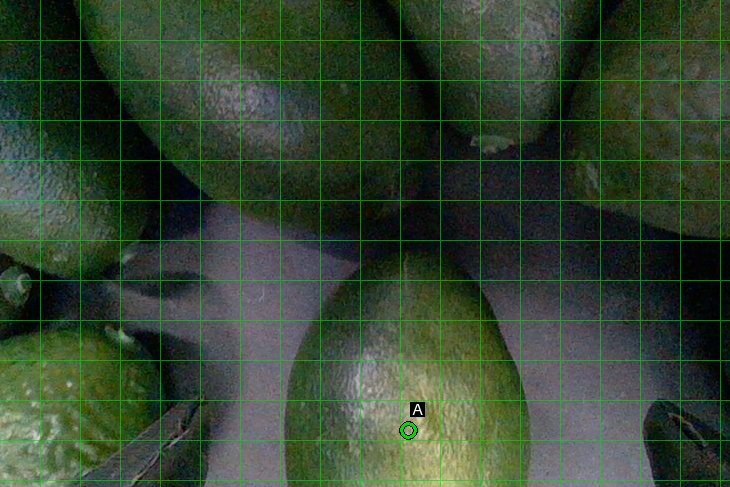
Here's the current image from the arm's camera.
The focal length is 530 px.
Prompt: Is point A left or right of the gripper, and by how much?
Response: 0.3 centimeters left, more or less.

